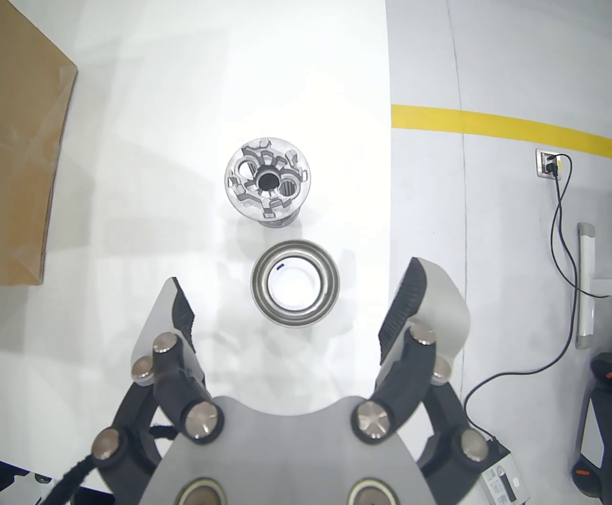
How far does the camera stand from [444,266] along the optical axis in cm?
79.2

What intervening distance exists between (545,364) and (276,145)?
1157 millimetres

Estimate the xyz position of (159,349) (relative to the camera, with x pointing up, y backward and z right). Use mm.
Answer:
(-34, -79, -49)

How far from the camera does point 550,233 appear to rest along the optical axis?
2.684 ft

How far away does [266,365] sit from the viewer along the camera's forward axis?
205mm

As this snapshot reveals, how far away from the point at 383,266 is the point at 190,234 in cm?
18.2

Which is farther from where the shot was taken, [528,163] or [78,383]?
[528,163]

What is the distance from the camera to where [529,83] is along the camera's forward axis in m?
0.896

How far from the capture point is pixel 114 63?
225 mm

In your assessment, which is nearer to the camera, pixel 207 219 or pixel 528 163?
pixel 207 219

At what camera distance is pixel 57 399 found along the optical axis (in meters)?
0.206

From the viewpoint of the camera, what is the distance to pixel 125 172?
21.9cm

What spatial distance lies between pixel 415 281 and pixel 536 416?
1.136 meters

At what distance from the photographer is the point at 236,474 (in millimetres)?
49

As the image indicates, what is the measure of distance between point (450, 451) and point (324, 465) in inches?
1.51

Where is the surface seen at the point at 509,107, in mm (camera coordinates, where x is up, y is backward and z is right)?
(618, -885, 885)

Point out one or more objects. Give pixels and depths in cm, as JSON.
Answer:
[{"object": "metal hub", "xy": [267, 185], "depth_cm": 15.6}]

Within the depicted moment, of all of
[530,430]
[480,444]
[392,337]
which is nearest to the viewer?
[480,444]
